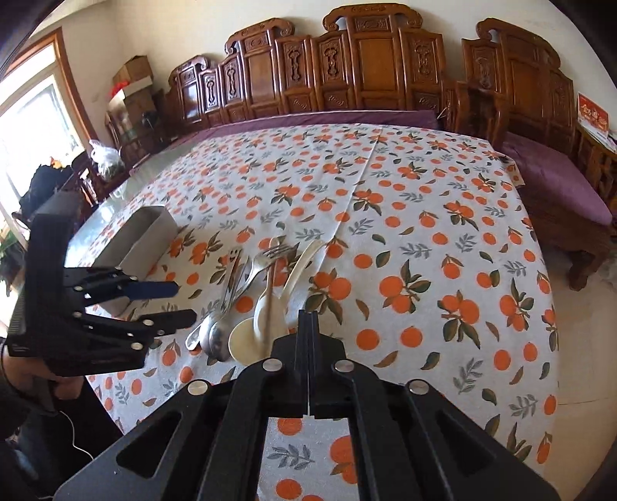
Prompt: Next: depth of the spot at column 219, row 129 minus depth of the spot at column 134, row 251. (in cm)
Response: By about 105.2 cm.

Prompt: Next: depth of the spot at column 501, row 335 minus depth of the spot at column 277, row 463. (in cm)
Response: By about 2.5 cm.

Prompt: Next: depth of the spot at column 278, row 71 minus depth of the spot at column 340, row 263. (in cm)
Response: By about 80.3 cm.

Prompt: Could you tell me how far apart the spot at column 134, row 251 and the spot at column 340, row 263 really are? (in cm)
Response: approx 31.1 cm

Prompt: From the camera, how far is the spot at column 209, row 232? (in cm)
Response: I'd estimate 36.6 cm.

